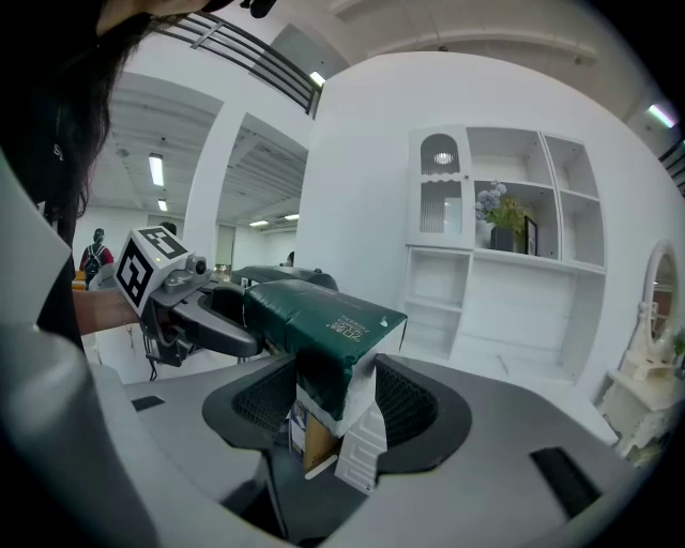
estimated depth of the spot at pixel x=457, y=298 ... 78.7 centimeters.
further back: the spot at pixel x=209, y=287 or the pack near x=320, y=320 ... The spot at pixel x=209, y=287.
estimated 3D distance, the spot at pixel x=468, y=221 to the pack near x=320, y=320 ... 75.6 centimeters.
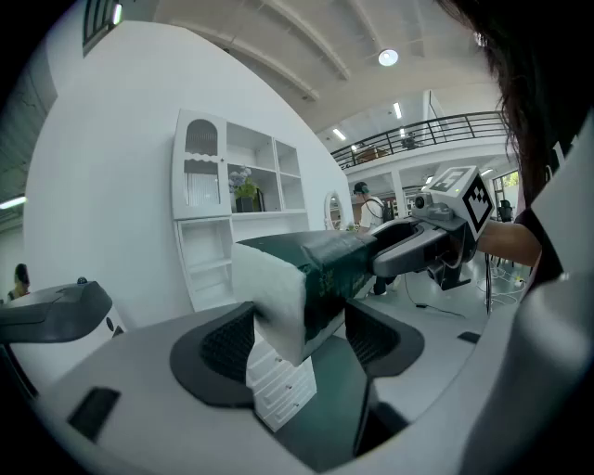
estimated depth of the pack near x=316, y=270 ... 6.6 centimeters.
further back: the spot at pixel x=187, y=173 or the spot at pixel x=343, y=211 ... The spot at pixel x=343, y=211.
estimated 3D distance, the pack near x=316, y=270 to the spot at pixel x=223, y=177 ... 85.3 centimeters.
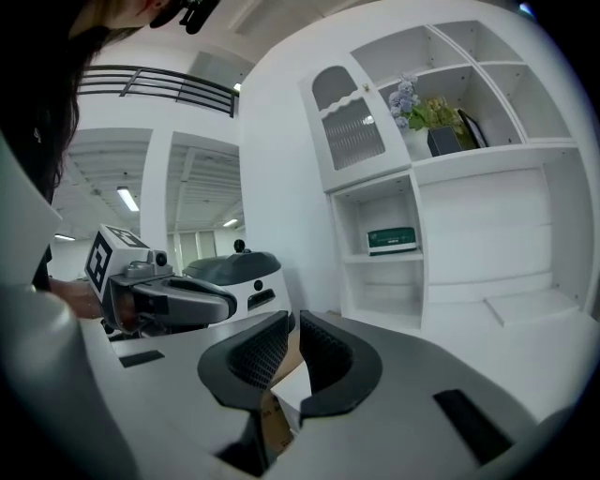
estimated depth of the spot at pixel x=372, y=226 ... 63.3 centimeters.
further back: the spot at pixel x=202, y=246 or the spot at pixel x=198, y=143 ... The spot at pixel x=202, y=246.
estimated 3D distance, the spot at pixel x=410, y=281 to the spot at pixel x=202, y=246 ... 809.4 centimeters.
